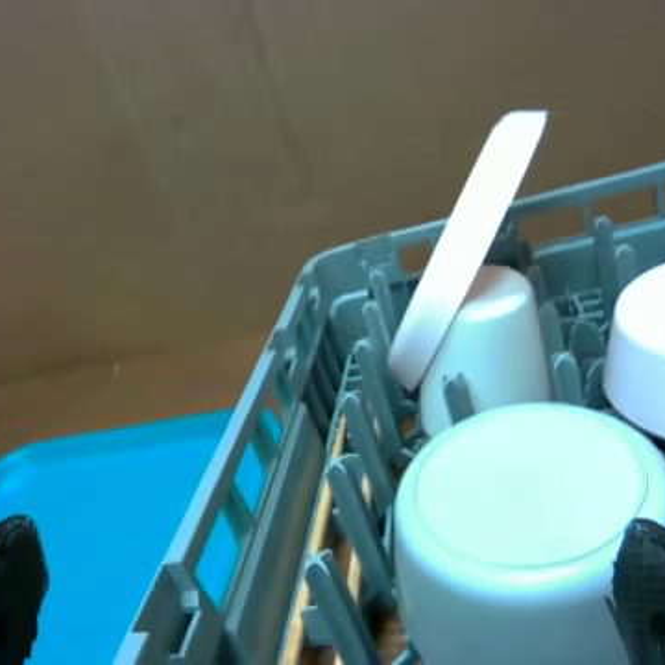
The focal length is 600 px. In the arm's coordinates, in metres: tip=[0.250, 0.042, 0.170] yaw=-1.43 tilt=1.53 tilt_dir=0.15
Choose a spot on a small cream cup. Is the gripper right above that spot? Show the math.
Small cream cup: pixel (481, 342)
Going straight down, the gripper lands: below the picture
Gap right in the picture ≈ 0.051 m
Gap up in the picture ≈ 0.190 m
Picture right, in the arm's axes = (cos(yaw), sin(yaw)) = (cos(-1.43), sin(-1.43)) = (0.140, -0.990)
Picture up, in the arm's axes = (-sin(yaw), cos(yaw)) = (0.990, 0.140)
Move = gap right × picture right + gap up × picture up = 0.051 × (0.140, -0.990) + 0.190 × (0.990, 0.140) = (0.195, -0.024) m
Target = tip + move = (0.250, 0.042) + (0.195, -0.024) = (0.445, 0.018) m
Length of the move = √(0.195² + (-0.024)²) = 0.196 m
Lined up (within 0.02 m)? 0.196 ≥ 0.02, so no
